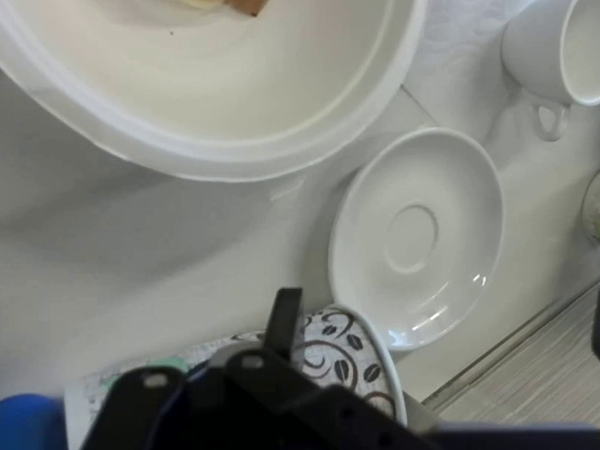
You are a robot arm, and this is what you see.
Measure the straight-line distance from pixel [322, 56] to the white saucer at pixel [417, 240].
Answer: approximately 12 cm
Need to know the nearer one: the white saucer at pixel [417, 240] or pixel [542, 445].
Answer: pixel [542, 445]
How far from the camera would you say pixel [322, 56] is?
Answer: approximately 22 cm
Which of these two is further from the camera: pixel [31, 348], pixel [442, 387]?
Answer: pixel [442, 387]
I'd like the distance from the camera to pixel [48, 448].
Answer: approximately 19 cm
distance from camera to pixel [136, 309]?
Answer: approximately 23 cm
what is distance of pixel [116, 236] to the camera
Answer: approximately 22 cm
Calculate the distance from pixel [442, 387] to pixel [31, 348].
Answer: approximately 24 cm
